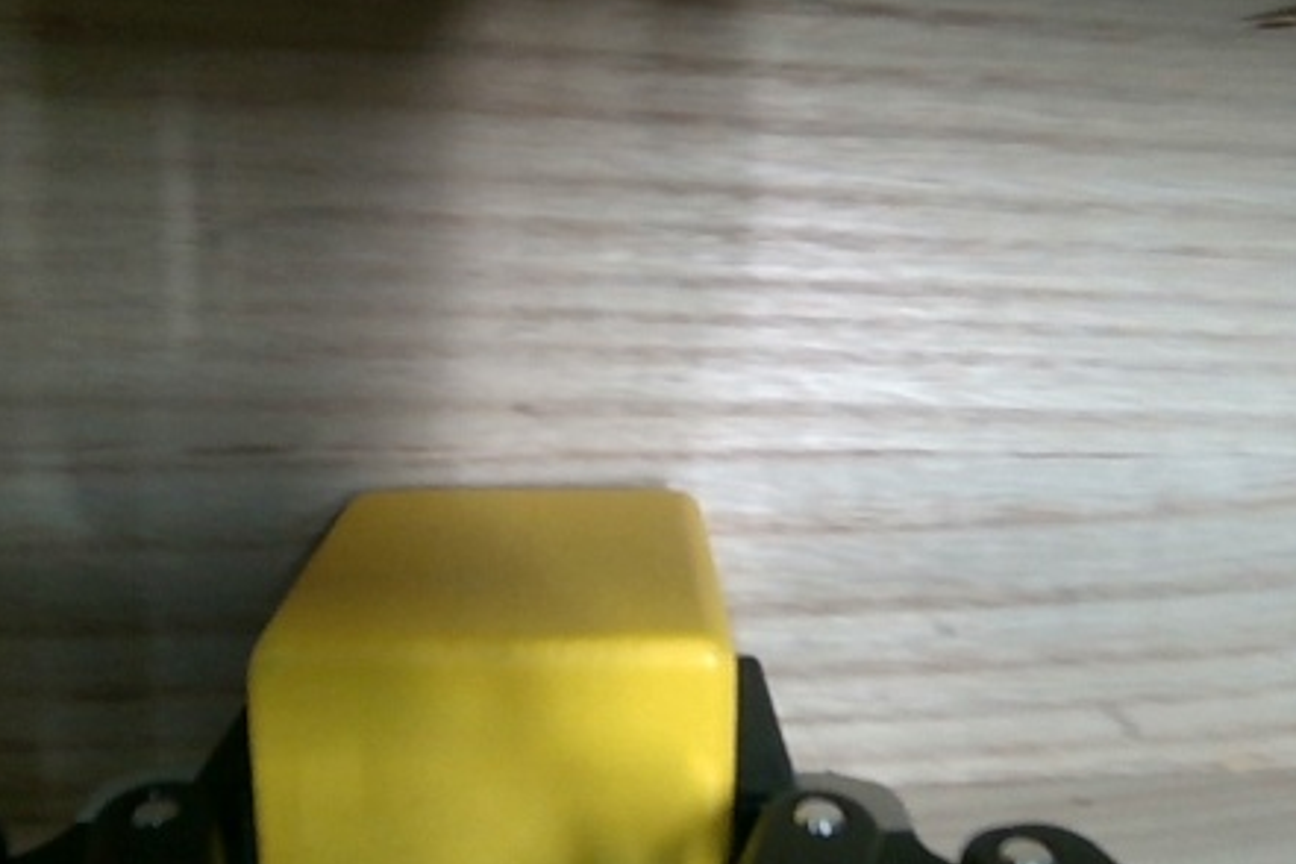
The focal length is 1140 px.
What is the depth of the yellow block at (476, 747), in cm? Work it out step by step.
Physical size ≈ 4.9 cm
Edges: (254, 747), (733, 747)
Apparent size = 733 − 254 = 479 px
Depth = focal length × physical size ÷ apparent size = 1140 × 4.9 ÷ 479 = 11.7 cm
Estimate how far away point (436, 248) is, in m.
0.160
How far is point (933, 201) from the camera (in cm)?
16.8
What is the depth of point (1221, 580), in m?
0.184
